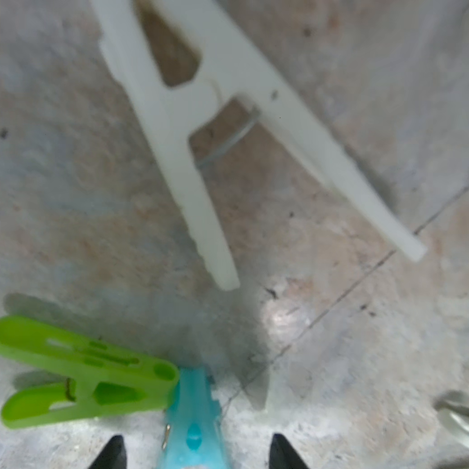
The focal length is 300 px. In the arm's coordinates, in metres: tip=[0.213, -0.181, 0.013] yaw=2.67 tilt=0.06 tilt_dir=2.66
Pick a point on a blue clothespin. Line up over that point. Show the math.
Blue clothespin: at (191, 441)
Spot straight below the gripper: (197, 447)
Gap right in the image ≈ -0.001 m
Gap up in the image ≈ 0.009 m
Image right, in the arm's axes = (cos(yaw), sin(yaw)) = (cos(2.67), sin(2.67)) = (-0.891, 0.454)
Image up, in the arm's axes = (-sin(yaw), cos(yaw)) = (-0.454, -0.891)
Move = gap right × image right + gap up × image up = -0.001 × (-0.891, 0.454) + 0.009 × (-0.454, -0.891) = (-0.003, -0.008) m
Target = tip + move = (0.213, -0.181) + (-0.003, -0.008) = (0.210, -0.189) m
Distance to move = √((-0.003)² + (-0.008)²) = 0.009 m
Lined up before moving (within 0.02 m)? 0.009 < 0.02, so yes
